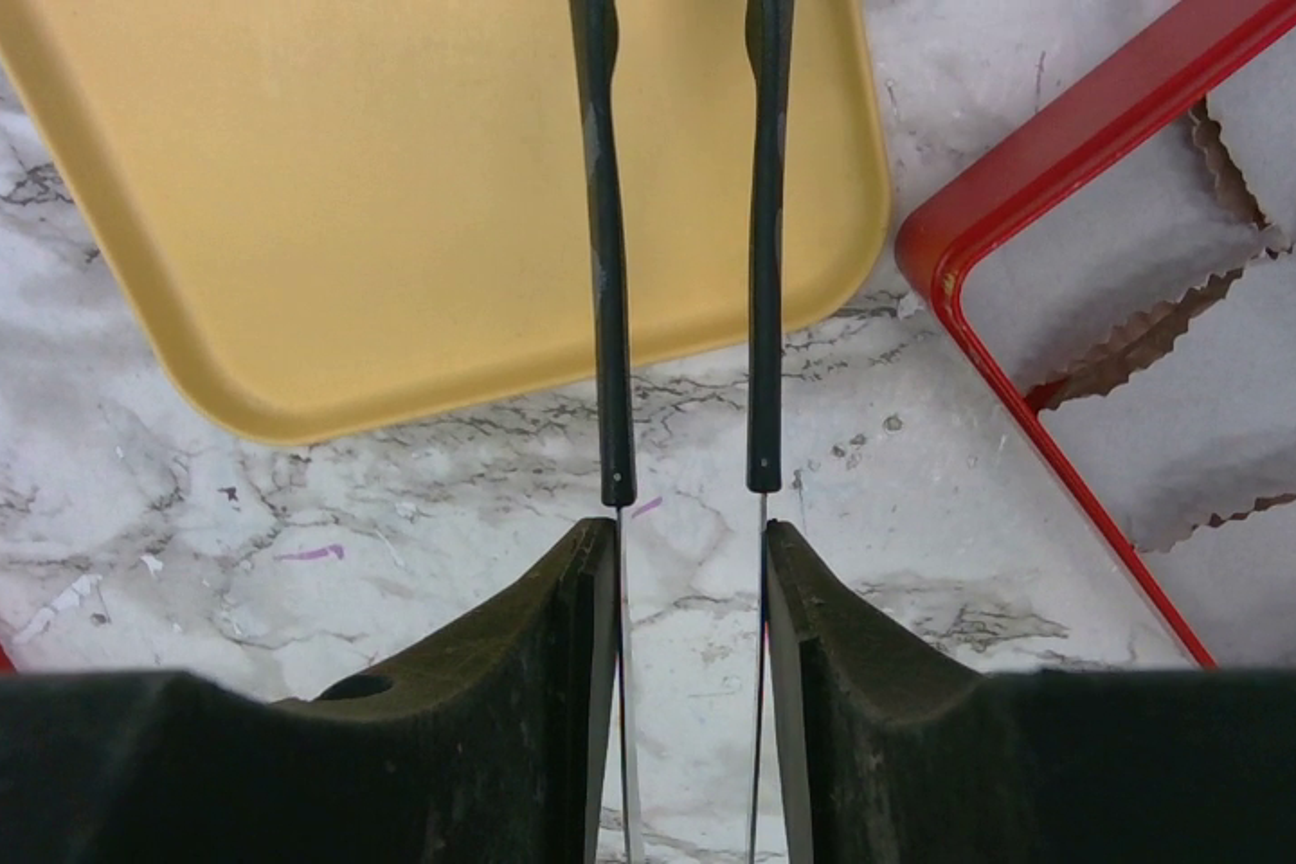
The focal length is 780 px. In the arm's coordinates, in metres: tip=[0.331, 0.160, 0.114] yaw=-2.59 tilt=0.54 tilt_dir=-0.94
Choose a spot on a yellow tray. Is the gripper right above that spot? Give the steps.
Yellow tray: pixel (319, 148)
Spot straight below the gripper: (719, 390)
Error right in the image ≈ -0.113 m
Error up in the image ≈ 0.073 m
Image right, in the arm's axes = (cos(yaw), sin(yaw)) = (cos(-2.59), sin(-2.59)) = (-0.852, -0.524)
Image up, in the arm's axes = (-sin(yaw), cos(yaw)) = (0.524, -0.852)
Move = error right * image right + error up * image up = -0.113 * (-0.852, -0.524) + 0.073 * (0.524, -0.852) = (0.135, -0.003) m
Target = tip + move = (0.331, 0.160) + (0.135, -0.003) = (0.466, 0.157) m
Length of the move = sqrt(0.135^2 + (-0.003)^2) = 0.135 m
Lined up (within 0.02 m)? 0.135 >= 0.02, so no
